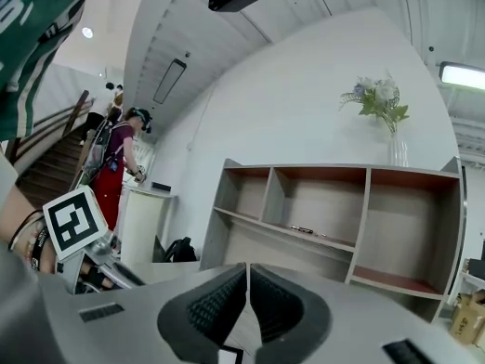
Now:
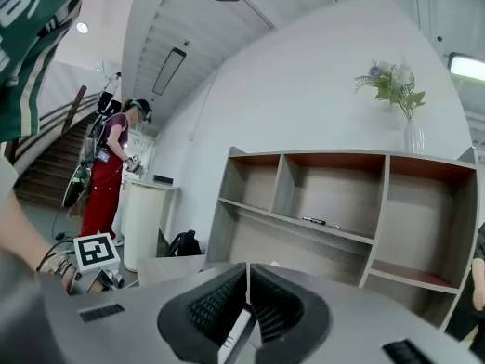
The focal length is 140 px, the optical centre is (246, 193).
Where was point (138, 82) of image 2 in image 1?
[140, 90]
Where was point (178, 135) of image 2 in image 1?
[177, 145]
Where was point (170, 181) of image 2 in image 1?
[168, 189]
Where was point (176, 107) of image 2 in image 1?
[175, 116]
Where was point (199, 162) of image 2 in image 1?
[197, 175]
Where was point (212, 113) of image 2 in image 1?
[211, 126]
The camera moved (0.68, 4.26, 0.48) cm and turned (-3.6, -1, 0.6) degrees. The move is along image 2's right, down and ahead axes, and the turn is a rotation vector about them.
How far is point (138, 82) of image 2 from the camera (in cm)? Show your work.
In image 1: (140, 90)
Lens distortion: too large to triangulate
Depth ≈ 201.0 cm
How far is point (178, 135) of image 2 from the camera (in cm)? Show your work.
In image 1: (177, 145)
Lens distortion: too large to triangulate
Depth ≈ 201.7 cm
